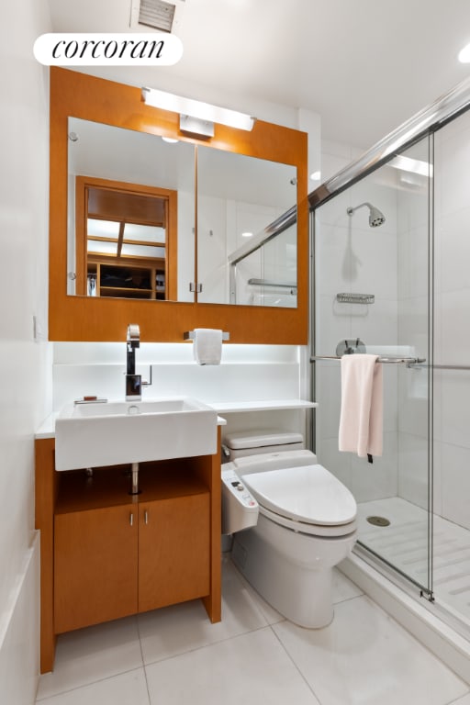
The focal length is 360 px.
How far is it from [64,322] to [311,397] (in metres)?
1.36

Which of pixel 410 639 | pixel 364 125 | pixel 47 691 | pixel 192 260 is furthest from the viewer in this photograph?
pixel 364 125

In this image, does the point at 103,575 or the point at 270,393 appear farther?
the point at 270,393

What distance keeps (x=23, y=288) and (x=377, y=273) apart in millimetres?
1522

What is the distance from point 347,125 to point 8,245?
2.16 meters

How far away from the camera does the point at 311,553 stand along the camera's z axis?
1.28 metres

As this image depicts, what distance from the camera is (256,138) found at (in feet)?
6.50

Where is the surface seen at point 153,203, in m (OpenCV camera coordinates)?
(-0.40, -0.73, 1.76)

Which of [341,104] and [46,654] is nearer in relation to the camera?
[46,654]

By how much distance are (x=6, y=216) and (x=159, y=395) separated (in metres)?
1.07

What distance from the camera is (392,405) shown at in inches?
64.0

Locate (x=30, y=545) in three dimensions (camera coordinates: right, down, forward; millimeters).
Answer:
(-619, 586, 1093)

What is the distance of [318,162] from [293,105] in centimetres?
35

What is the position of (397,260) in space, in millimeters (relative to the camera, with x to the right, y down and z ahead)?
(751, -425, 1663)

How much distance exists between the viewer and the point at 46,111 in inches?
60.3

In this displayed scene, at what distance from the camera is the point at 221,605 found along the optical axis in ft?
4.86

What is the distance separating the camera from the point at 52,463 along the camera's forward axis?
47.6 inches

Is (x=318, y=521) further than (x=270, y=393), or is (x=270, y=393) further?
(x=270, y=393)

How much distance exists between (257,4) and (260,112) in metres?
0.57

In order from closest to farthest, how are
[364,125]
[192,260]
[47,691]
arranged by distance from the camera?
[47,691], [192,260], [364,125]

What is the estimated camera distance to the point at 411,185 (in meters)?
1.56

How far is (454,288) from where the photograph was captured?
2.00 meters

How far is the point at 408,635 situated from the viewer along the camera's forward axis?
133 centimetres
